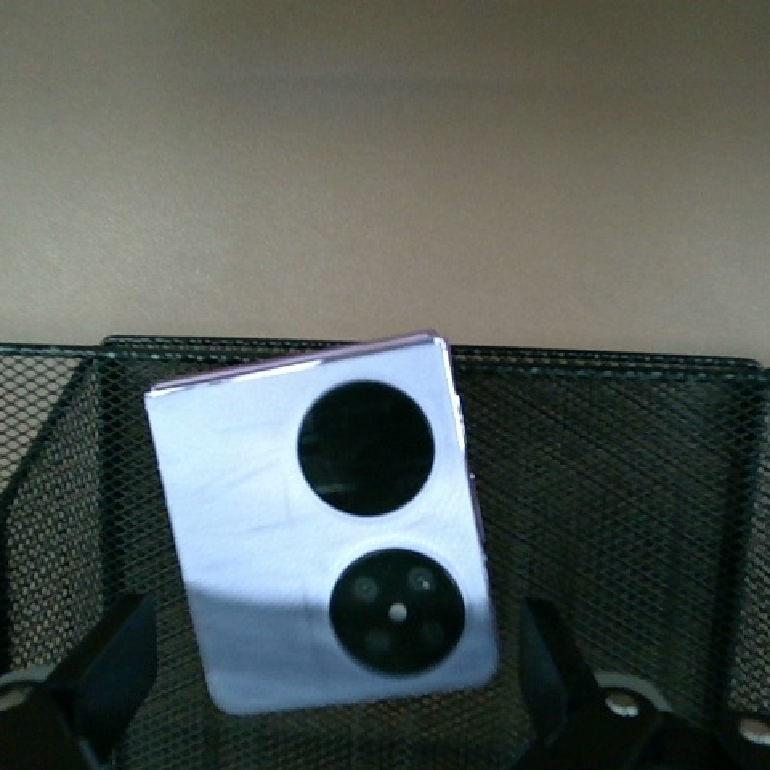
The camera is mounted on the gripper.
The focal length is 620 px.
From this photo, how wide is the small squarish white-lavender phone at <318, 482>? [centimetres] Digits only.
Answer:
7.2
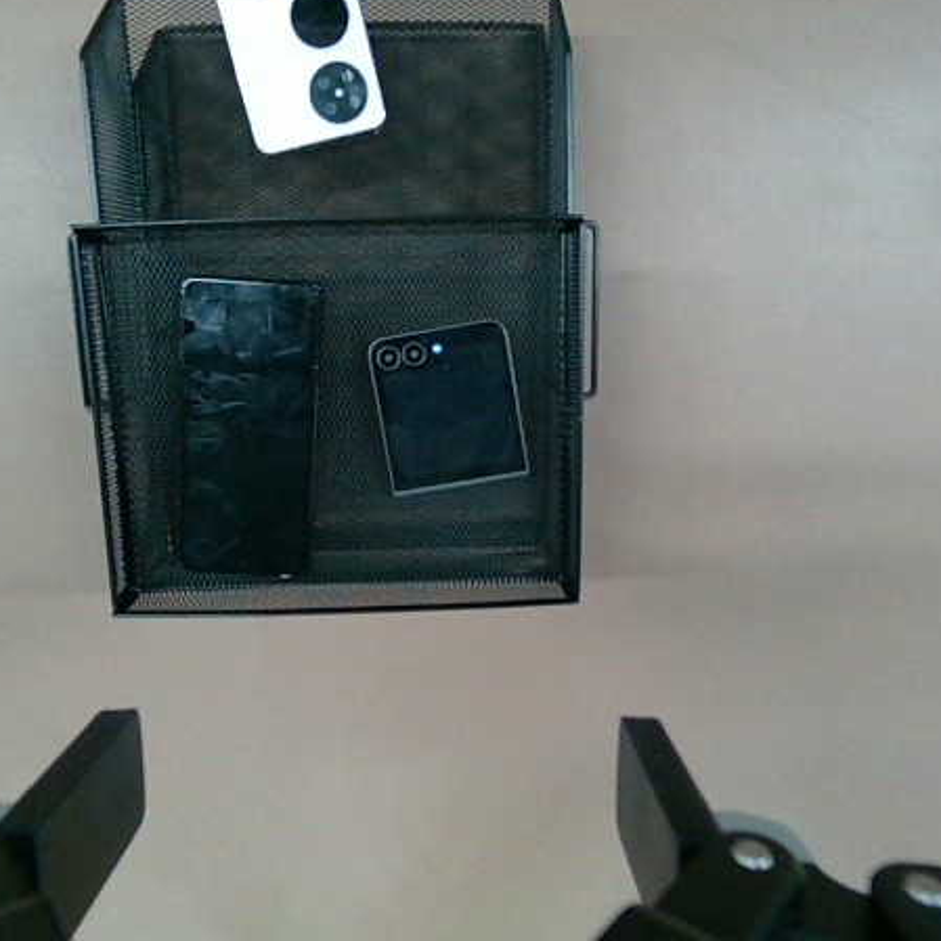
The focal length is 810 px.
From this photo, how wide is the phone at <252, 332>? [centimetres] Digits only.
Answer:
6.7
